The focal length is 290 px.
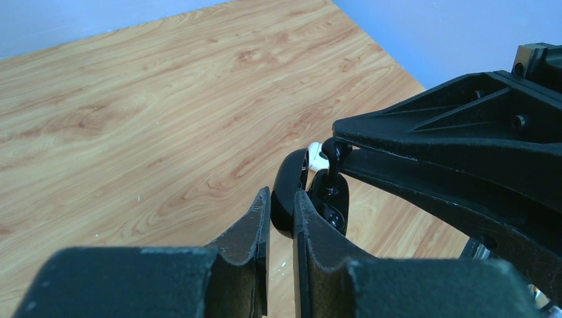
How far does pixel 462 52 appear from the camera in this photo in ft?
2.21

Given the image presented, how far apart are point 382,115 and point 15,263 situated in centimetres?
41.1

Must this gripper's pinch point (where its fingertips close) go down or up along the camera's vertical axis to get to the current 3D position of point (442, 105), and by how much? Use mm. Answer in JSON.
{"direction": "up", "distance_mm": 46}

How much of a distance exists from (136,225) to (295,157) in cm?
30.6

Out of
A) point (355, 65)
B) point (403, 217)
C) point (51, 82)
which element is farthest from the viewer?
point (355, 65)

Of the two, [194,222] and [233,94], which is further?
[233,94]

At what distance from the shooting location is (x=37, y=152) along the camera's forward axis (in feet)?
1.23

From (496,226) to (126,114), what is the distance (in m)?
0.47

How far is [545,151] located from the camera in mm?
90

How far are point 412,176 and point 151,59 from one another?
508mm

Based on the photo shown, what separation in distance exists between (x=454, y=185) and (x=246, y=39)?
0.57 metres

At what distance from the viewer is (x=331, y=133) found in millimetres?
555

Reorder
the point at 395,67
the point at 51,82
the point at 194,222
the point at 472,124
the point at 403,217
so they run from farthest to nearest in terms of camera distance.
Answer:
the point at 395,67 → the point at 403,217 → the point at 51,82 → the point at 194,222 → the point at 472,124

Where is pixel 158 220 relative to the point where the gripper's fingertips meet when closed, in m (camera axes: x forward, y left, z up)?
(0.233, 0.170, -0.062)

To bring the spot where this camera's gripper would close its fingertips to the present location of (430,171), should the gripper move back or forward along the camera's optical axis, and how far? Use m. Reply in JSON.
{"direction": "back", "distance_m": 0.021}

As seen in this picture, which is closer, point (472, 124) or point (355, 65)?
point (472, 124)

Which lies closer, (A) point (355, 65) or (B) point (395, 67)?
(A) point (355, 65)

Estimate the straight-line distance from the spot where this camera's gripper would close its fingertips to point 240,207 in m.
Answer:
0.29

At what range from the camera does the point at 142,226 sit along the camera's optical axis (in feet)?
1.22

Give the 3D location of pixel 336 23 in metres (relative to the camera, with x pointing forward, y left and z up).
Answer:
(0.739, -0.130, 0.358)

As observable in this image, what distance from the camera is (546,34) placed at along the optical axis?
1.849 ft

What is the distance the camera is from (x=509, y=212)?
0.352 ft

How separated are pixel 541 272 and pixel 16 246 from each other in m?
0.46

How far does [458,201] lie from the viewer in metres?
0.12

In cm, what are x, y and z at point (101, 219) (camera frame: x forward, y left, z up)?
(36.1, 23.6, -7.4)

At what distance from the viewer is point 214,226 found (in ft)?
1.32

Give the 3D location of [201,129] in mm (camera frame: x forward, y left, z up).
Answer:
(468, 139, 53)
